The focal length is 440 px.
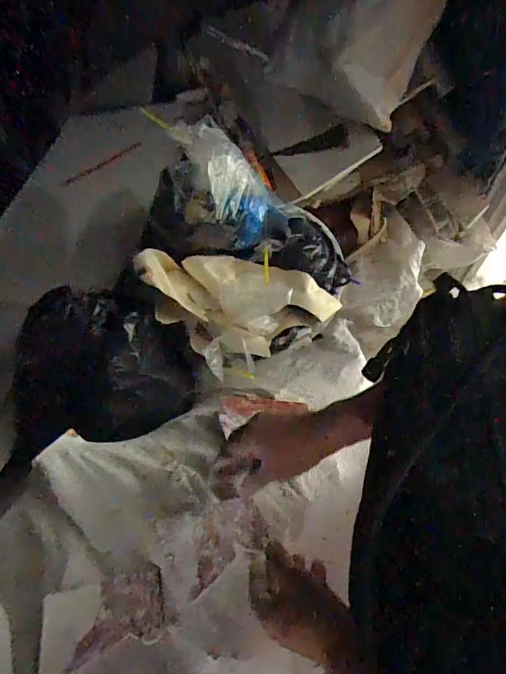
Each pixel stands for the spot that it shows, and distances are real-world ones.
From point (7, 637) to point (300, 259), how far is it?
69.6cm

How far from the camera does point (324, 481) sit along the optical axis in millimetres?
583

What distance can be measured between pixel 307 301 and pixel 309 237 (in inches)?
5.37

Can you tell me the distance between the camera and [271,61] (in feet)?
3.159

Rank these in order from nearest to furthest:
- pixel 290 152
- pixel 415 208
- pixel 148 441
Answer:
pixel 148 441 < pixel 290 152 < pixel 415 208

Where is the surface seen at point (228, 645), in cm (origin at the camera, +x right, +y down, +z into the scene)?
(-2.5, 32.2, 46.3)

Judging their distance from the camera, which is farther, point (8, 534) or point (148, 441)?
point (148, 441)

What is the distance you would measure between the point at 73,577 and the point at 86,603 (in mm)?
32

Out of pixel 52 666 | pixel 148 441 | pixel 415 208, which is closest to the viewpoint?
pixel 52 666

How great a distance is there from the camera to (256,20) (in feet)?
2.724

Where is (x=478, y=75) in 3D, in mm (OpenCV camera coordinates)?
(530, -616, 1043)

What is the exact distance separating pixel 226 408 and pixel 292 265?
33.7 centimetres

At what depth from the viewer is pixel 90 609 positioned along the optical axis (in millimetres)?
469

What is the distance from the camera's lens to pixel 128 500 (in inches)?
21.21

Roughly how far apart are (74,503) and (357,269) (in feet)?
3.093

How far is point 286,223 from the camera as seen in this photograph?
2.813 ft

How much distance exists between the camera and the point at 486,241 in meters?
1.282

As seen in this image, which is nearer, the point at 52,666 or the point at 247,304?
the point at 52,666

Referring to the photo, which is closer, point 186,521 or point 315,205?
point 186,521

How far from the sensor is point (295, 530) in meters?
0.526

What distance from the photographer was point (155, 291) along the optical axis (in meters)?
0.781

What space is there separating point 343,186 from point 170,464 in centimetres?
84.5

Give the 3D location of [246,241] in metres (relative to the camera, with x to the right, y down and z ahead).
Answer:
(-0.013, -0.180, 0.840)
